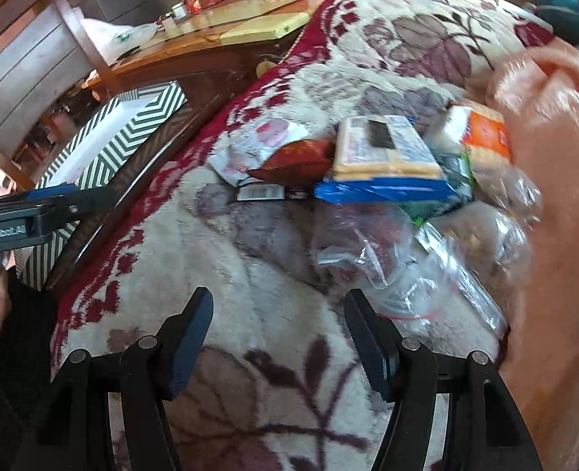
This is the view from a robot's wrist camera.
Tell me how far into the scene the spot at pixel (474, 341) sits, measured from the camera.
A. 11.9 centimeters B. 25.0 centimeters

A.

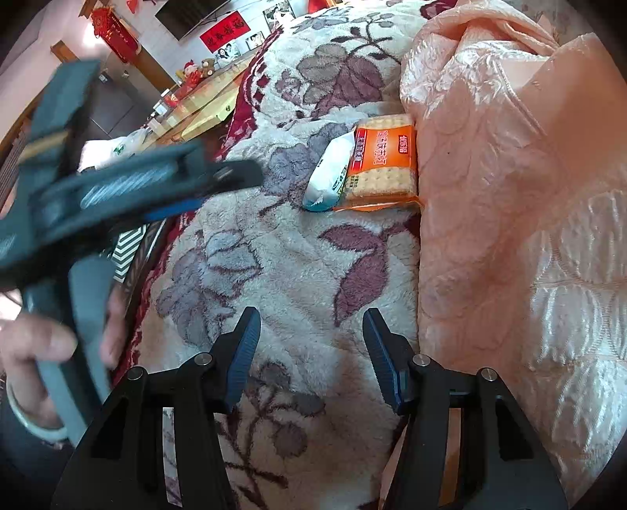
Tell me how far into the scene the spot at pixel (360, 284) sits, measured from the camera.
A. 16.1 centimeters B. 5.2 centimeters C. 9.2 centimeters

A.

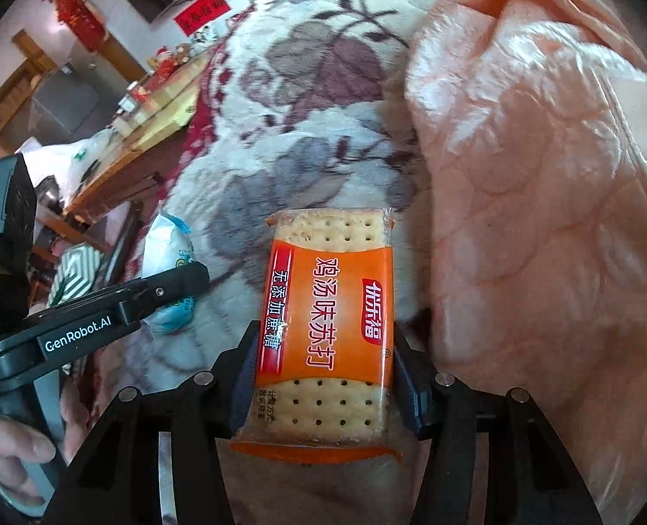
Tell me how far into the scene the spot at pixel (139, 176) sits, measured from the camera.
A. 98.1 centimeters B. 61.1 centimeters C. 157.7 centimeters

B.

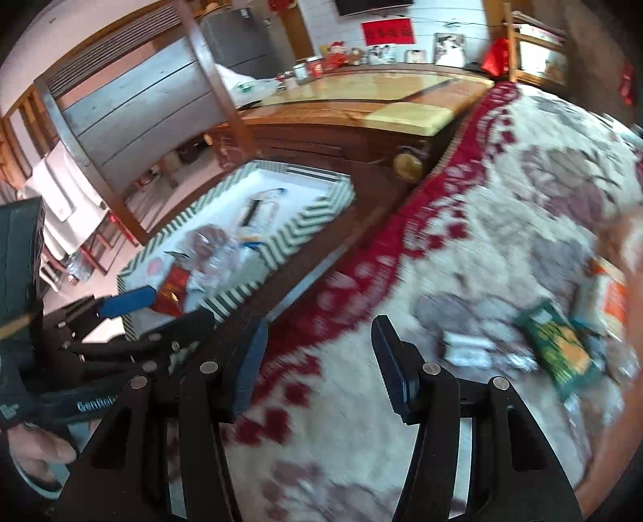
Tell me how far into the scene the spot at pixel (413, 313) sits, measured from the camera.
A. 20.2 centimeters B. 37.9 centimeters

A.

